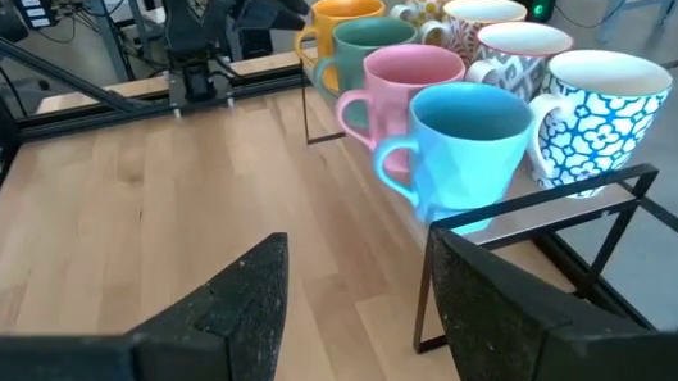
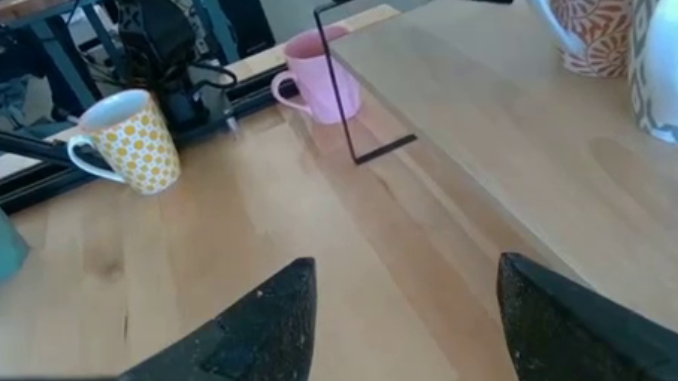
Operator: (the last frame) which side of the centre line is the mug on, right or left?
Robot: left
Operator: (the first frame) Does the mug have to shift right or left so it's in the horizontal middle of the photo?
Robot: left
